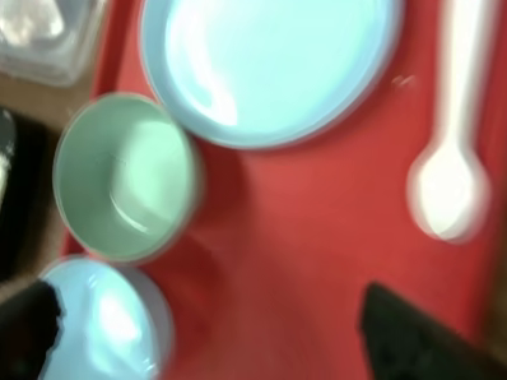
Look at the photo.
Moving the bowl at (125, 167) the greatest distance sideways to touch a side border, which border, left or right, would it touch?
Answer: right
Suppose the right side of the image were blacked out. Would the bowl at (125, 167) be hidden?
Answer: no
